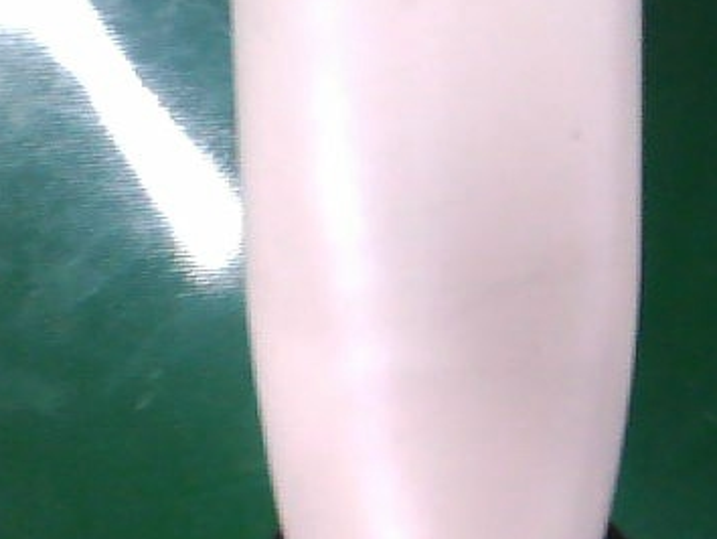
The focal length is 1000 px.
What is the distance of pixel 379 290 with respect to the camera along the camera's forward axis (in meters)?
0.09

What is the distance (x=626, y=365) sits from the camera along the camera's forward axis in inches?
3.94

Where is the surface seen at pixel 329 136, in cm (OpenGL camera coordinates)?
(-0.3, 1.2, -9.3)

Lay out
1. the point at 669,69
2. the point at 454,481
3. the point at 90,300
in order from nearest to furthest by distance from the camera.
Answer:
1. the point at 454,481
2. the point at 669,69
3. the point at 90,300

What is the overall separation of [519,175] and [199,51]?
155 mm

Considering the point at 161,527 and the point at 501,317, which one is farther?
the point at 161,527

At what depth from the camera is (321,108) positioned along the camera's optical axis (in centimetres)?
9.3

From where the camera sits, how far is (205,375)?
24.2cm

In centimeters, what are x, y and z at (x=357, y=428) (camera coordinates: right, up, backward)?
(0.0, -1.5, -9.2)

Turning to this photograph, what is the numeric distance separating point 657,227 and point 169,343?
0.383ft

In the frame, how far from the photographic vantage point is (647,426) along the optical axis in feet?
0.76

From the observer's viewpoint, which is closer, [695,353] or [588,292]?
[588,292]

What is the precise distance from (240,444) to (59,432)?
4.3 cm

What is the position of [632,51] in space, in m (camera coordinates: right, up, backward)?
(0.027, 0.022, -0.099)

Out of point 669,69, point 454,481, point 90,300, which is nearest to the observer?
point 454,481

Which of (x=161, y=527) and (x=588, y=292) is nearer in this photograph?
(x=588, y=292)

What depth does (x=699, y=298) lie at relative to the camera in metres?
0.23

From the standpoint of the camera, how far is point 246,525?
0.800 feet

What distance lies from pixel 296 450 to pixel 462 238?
26 millimetres

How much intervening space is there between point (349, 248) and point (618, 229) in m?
0.03

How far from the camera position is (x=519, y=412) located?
3.62 inches

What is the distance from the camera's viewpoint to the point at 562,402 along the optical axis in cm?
9.3

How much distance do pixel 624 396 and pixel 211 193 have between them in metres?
0.15
